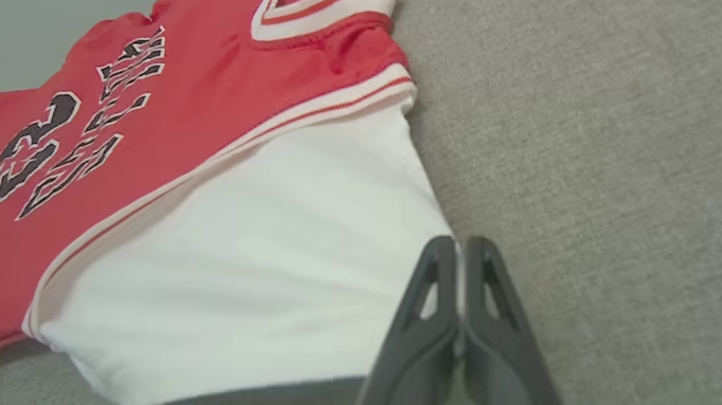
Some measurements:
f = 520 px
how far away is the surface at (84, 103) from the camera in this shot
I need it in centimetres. The depth is 35.8 cm.
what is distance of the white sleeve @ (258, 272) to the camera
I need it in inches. Its depth is about 6.3 in.
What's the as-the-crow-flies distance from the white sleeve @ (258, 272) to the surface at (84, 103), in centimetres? It's about 25.4 cm.
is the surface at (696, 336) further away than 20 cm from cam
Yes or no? no
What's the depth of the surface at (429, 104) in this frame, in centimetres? I'd say 18.9 cm.
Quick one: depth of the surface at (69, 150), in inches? Its depth is about 12.4 in.
